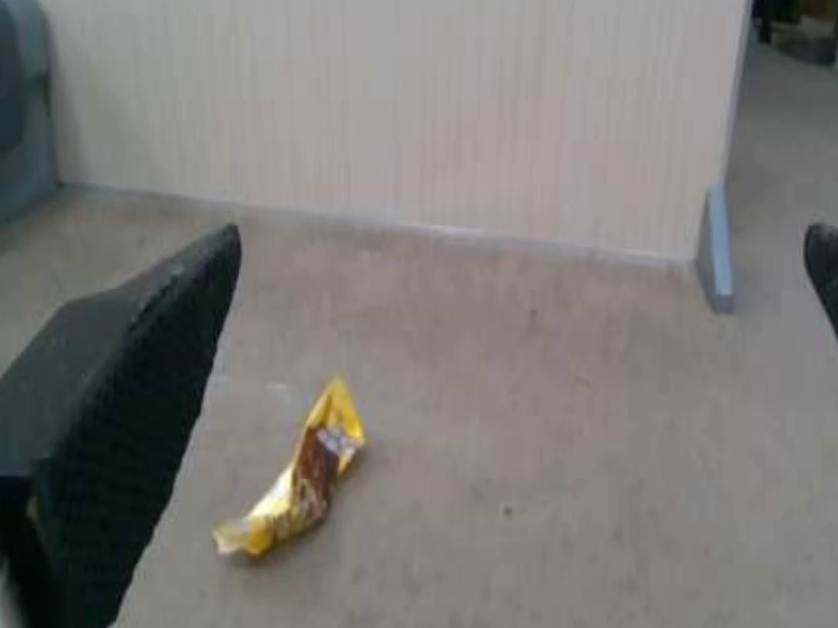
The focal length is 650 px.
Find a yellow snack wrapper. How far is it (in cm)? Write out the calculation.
Location: (297, 490)
Edges: (244, 556), (358, 409)
Span in the image = sqrt((358 - 244)**2 + (556 - 409)**2) = 186 px
True span ~ 18.6 cm
Distance from the camera = focal length * true span / span in the image = 650 * 18.6 / 186 = 65.0 cm
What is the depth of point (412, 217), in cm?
119.3
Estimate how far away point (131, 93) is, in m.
1.187
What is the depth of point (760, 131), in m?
1.788
